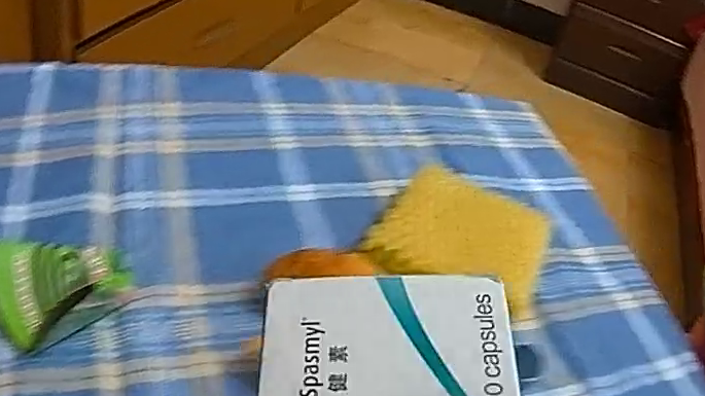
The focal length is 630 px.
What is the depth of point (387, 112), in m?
0.418
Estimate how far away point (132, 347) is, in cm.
23.9
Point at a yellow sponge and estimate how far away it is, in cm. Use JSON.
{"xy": [443, 224], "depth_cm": 31.8}
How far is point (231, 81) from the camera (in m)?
0.401
